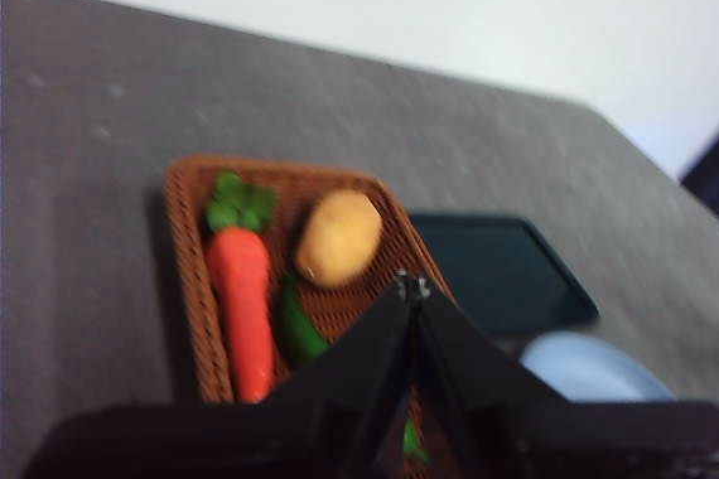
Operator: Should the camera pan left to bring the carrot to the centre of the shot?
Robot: yes
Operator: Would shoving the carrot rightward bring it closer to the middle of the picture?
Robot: yes
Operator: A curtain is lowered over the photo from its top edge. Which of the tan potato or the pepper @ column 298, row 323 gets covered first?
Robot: the tan potato
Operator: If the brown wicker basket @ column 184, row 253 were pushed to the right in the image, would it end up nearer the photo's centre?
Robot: yes
